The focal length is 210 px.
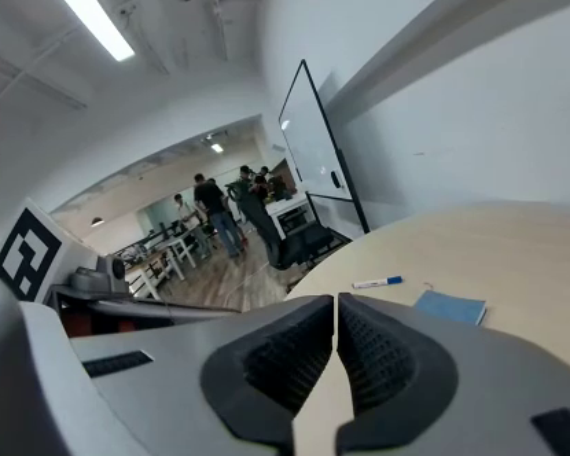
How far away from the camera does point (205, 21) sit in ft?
6.103

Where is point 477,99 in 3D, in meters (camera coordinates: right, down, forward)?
(0.702, -0.466, 0.464)

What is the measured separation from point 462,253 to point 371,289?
0.960 ft

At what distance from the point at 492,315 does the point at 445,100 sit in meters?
0.843

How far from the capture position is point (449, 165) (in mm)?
746

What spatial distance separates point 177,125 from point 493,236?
362.6 centimetres

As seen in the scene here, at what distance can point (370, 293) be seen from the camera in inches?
22.19

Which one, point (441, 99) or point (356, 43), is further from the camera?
point (356, 43)

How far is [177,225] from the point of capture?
4900 mm

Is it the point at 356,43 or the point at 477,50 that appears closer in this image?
the point at 477,50

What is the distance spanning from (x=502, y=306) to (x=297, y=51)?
204.3cm

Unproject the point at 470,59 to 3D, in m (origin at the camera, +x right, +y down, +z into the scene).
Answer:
(0.649, -0.602, 0.401)

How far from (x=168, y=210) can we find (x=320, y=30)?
5.189 meters

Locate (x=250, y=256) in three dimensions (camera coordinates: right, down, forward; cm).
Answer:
(-63.9, 52.5, 397.5)

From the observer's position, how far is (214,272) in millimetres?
3898

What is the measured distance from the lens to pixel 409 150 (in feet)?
3.142

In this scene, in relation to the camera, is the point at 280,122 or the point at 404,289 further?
the point at 280,122

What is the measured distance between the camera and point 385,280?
569 mm

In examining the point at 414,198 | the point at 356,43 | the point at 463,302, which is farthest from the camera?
the point at 414,198

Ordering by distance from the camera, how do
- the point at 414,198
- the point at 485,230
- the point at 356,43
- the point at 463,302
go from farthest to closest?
the point at 414,198 > the point at 356,43 > the point at 485,230 > the point at 463,302

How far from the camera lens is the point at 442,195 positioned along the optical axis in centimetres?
87.1

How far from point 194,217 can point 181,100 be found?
9.130 ft

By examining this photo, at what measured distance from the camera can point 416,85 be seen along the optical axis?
70.0 cm
